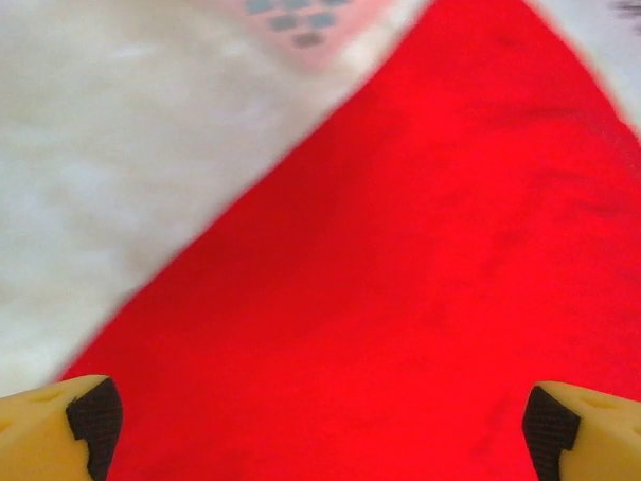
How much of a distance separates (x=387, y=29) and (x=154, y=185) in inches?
7.62

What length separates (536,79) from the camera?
1.126 ft

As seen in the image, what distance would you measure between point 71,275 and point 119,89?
88 millimetres

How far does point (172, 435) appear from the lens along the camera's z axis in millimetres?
163

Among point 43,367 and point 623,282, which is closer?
point 43,367

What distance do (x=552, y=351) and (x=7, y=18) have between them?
346mm

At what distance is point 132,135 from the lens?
18.8 centimetres

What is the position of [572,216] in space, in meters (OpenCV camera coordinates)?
(0.195, -0.018, 0.321)

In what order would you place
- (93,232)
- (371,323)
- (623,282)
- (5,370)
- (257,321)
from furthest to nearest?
(623,282), (371,323), (257,321), (93,232), (5,370)

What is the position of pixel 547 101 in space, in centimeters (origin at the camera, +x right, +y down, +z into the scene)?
(18.7, -11.5, 34.4)

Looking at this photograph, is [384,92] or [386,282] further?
[384,92]

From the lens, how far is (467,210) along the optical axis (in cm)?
27.2

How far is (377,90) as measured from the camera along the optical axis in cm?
26.3

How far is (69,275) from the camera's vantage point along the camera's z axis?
16.2 cm

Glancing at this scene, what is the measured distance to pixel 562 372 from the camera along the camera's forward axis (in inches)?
10.74

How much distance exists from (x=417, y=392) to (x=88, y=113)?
0.206 meters

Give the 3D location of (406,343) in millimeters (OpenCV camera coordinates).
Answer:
(46, 55, 221)

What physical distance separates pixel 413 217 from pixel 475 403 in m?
0.111

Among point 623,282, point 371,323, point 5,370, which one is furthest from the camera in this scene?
point 623,282

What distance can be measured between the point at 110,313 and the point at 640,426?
0.551 ft

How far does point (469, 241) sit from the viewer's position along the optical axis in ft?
0.872

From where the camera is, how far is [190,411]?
0.551ft

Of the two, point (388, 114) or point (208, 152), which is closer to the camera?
point (208, 152)
